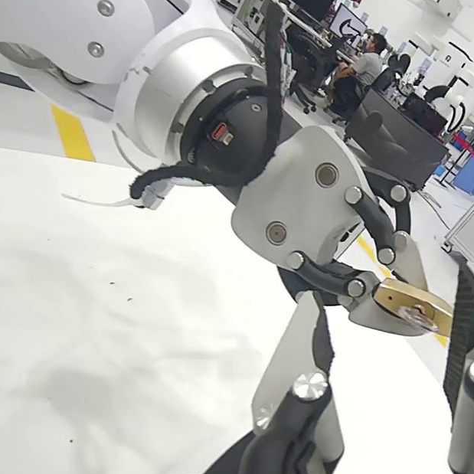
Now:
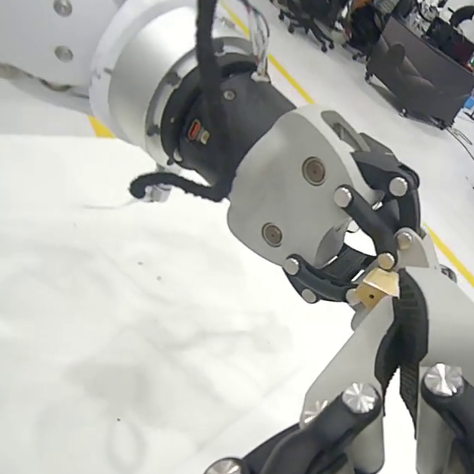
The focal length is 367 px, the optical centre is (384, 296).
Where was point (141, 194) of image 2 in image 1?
[138, 194]
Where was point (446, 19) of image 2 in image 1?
[420, 95]
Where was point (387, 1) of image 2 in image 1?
[368, 75]
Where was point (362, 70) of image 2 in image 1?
[341, 132]
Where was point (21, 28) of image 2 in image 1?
[52, 26]
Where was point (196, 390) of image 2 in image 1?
[160, 414]
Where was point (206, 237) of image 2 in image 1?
[182, 263]
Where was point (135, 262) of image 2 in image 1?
[109, 279]
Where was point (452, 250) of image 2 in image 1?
hidden
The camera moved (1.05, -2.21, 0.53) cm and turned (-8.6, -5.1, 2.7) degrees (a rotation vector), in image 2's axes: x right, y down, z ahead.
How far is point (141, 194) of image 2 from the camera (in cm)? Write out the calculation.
Match in image 1: (138, 194)
Lens distortion: too large to triangulate
Estimated depth ≈ 18.3 cm
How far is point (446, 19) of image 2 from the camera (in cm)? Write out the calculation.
Match in image 1: (420, 95)
Lens distortion: too large to triangulate
Estimated depth ≈ 397.0 cm
